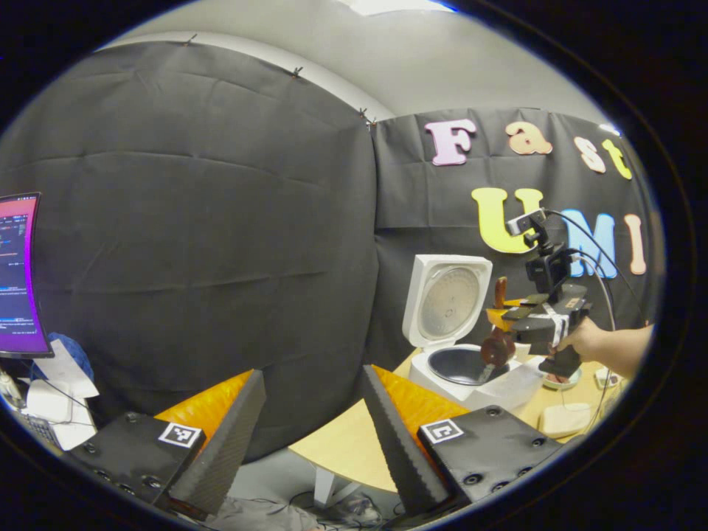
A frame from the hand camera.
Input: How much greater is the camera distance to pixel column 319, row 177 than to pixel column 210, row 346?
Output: Around 16 inches.
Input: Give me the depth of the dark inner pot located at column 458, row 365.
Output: Around 23 inches.
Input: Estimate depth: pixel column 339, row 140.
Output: Around 45 inches.
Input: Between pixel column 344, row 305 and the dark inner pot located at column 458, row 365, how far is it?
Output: Around 27 inches.
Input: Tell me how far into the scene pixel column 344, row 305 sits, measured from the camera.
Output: Around 46 inches.
